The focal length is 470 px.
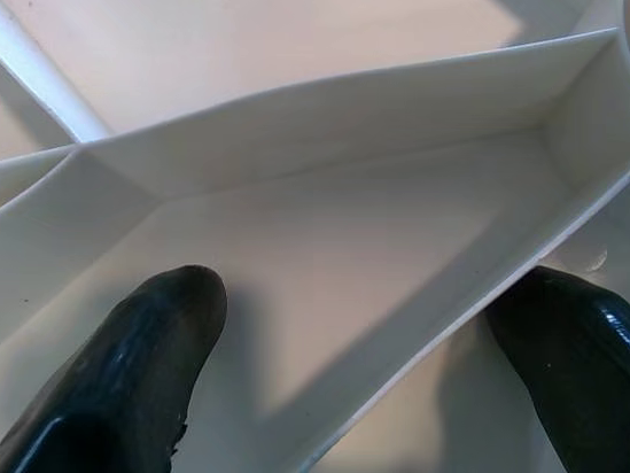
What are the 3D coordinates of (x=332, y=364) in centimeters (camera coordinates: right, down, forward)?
(0.4, 2.7, 9.8)

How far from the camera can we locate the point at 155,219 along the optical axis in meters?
0.113

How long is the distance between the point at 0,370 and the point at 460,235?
0.354 feet

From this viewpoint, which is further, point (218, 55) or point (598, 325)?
point (218, 55)

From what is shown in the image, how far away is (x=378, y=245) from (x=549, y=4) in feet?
0.260

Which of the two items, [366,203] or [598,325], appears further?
[366,203]

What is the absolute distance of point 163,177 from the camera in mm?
107

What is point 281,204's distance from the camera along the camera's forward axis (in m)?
0.112

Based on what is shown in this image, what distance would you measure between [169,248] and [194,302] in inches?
1.23

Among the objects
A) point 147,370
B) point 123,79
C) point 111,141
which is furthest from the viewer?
point 123,79

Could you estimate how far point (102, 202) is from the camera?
104 mm

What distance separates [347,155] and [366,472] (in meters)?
0.069

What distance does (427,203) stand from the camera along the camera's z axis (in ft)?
0.352

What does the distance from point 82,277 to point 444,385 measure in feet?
0.282

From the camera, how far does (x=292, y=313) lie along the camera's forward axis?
10.3 centimetres

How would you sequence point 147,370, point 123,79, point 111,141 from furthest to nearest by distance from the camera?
point 123,79
point 111,141
point 147,370

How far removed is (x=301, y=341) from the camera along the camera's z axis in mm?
101

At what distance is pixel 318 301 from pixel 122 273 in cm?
4.7

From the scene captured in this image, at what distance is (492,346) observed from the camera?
9.5cm

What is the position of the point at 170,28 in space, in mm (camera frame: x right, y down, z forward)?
(-41, -59, 129)

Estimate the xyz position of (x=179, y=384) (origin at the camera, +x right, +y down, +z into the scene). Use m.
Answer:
(-0.023, 0.025, 0.077)

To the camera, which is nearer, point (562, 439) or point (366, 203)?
point (562, 439)

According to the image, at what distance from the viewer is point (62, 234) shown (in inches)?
4.01
